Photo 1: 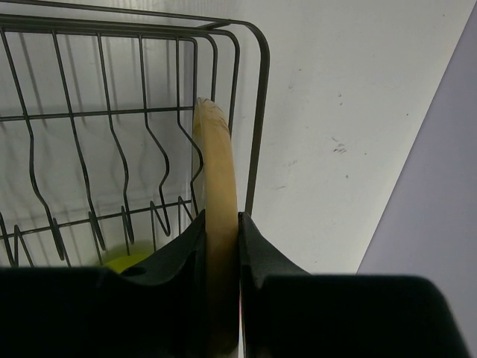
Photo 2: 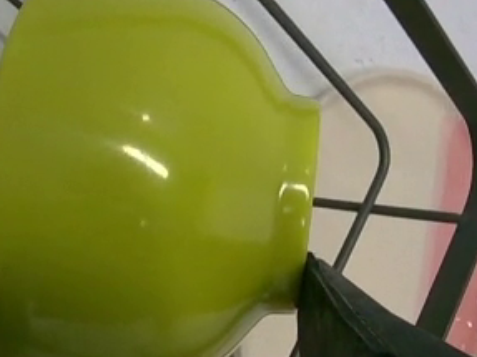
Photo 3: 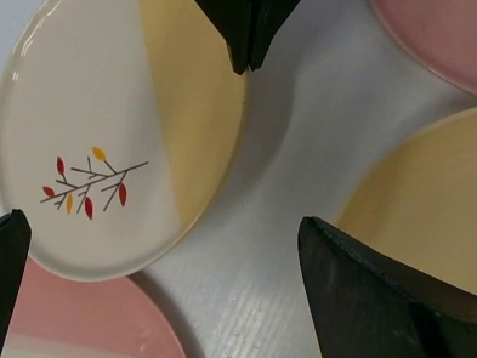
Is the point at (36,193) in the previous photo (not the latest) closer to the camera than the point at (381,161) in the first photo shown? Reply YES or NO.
YES
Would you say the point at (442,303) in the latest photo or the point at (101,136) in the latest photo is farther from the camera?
The point at (101,136) in the latest photo
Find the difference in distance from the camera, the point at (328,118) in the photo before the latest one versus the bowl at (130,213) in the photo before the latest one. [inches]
7.9 in
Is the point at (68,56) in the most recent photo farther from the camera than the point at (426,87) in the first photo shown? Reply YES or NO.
NO
